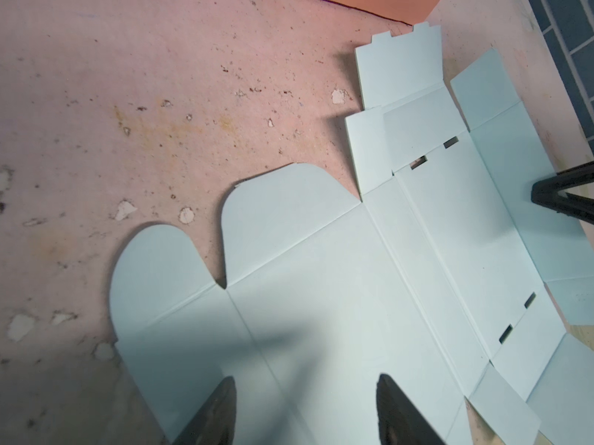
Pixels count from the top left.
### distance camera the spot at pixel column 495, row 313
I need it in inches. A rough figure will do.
It's about 7 inches away.

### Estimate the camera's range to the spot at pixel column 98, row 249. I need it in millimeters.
It's roughly 99 millimeters from the lens.

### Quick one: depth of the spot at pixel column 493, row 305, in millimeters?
I'd say 191 millimeters.

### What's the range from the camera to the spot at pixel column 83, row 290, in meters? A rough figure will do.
Estimated at 0.09 meters.

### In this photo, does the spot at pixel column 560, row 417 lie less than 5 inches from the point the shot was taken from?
No

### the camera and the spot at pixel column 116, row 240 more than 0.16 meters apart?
No

